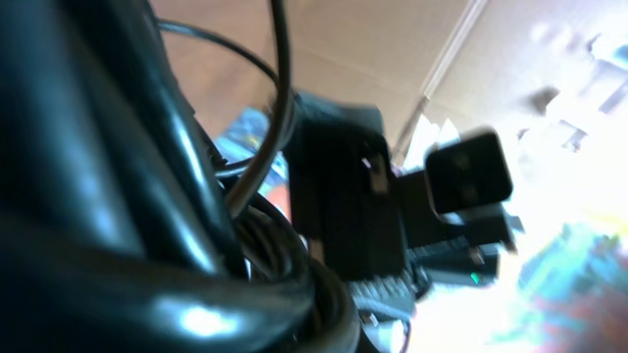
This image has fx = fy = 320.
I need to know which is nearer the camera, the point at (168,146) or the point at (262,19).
The point at (168,146)
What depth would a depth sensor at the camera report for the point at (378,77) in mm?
Approximately 820 mm
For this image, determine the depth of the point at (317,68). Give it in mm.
Approximately 830 mm
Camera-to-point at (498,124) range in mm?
Approximately 843 mm
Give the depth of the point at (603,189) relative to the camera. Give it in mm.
Approximately 905 mm
